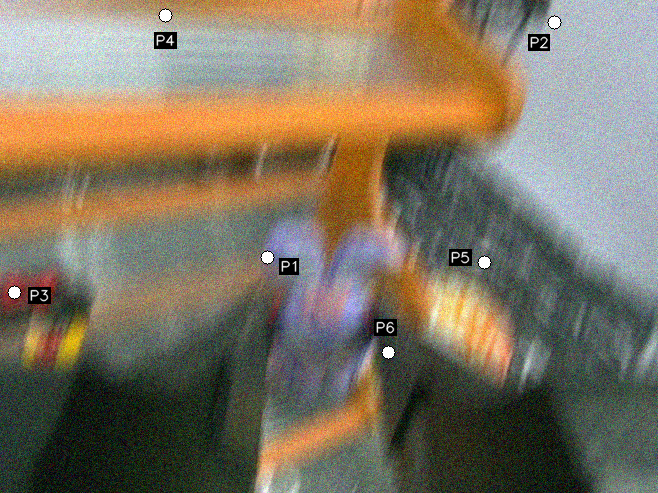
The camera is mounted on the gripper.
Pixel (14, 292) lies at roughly 0.163 meters from the camera.
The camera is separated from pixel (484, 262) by 0.554 meters.
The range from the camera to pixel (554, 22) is 0.595 meters.
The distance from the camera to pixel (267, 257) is 0.107 meters.
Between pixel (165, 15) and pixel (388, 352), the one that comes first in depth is pixel (388, 352).
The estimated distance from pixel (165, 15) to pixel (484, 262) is 0.494 meters.
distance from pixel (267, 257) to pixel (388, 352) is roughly 0.041 meters
